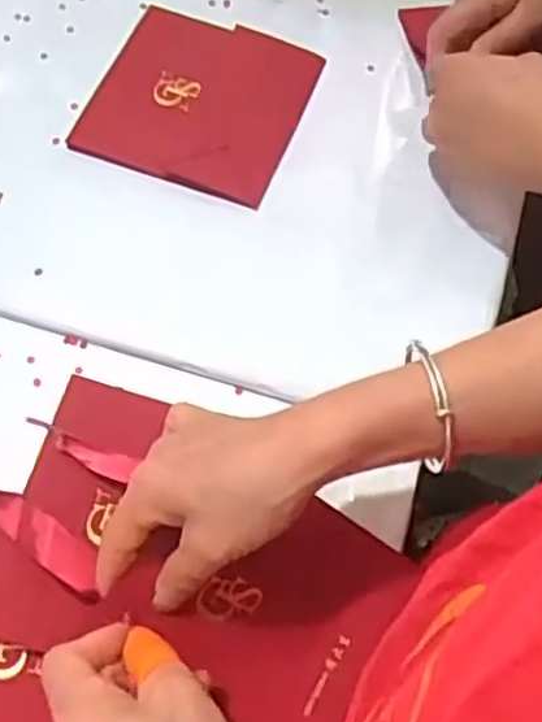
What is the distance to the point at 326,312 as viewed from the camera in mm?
500

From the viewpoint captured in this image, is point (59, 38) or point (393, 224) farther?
point (59, 38)

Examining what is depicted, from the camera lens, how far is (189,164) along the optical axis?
530 mm

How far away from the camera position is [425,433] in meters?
0.348

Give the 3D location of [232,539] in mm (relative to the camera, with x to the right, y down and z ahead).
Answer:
(-16, 75, 350)

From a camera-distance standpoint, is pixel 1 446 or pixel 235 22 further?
pixel 235 22

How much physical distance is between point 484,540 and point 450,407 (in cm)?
5.7

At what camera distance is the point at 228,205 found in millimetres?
524

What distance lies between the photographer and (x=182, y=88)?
559 mm

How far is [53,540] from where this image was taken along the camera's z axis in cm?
40.3

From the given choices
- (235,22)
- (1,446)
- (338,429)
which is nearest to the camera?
(338,429)

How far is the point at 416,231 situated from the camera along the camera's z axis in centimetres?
52.9

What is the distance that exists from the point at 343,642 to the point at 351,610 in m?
0.016

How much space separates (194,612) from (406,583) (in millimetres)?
113

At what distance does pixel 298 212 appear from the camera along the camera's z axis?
20.65 inches

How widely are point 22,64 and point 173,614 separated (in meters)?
0.406

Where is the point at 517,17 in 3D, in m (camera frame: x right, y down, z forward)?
(0.161, -0.224, 0.512)

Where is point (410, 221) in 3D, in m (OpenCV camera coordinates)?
(0.093, -0.093, 0.532)

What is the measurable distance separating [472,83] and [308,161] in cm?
12.4

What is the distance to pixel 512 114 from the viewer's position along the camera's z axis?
0.446 m

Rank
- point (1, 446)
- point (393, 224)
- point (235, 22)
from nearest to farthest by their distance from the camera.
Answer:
point (1, 446) < point (393, 224) < point (235, 22)

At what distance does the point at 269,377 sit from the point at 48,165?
21.2 cm
